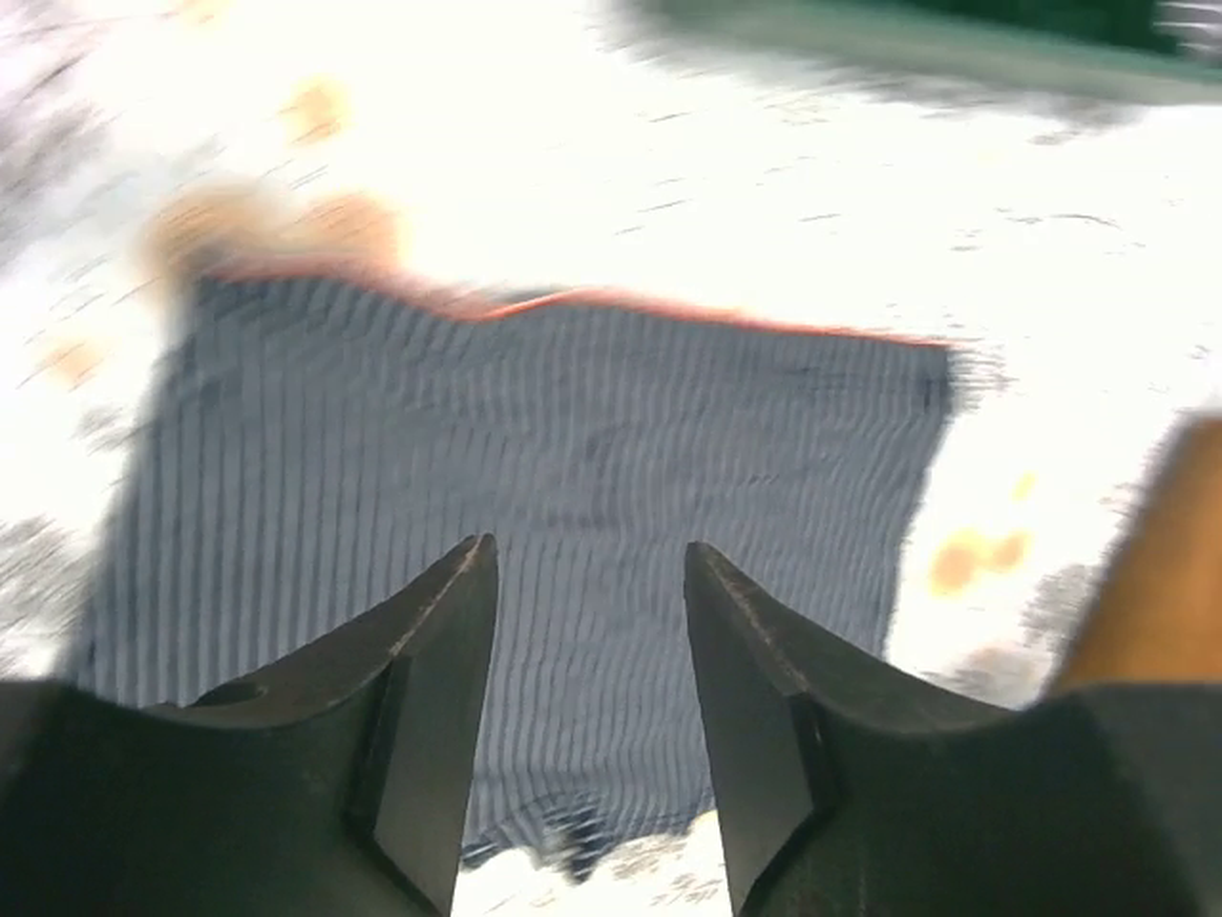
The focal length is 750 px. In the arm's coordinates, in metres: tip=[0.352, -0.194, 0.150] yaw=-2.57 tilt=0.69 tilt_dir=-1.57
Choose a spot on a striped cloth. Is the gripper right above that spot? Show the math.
Striped cloth: at (337, 430)
Spot straight below the gripper: (437, 406)
Offset right in the picture ≈ -0.036 m
Offset up in the picture ≈ -0.006 m
Picture right, in the arm's axes = (cos(yaw), sin(yaw)) = (cos(-2.57), sin(-2.57)) = (-0.841, -0.541)
Picture up, in the arm's axes = (-sin(yaw), cos(yaw)) = (0.541, -0.841)
Move = offset right × picture right + offset up × picture up = -0.036 × (-0.841, -0.541) + (-0.006) × (0.541, -0.841) = (0.027, 0.025) m
New position = tip + move = (0.352, -0.194) + (0.027, 0.025) = (0.379, -0.169) m
Length of the move = √(0.027² + 0.025²) = 0.037 m
Lined up (within 0.02 m)? 0.037 ≥ 0.02, so no
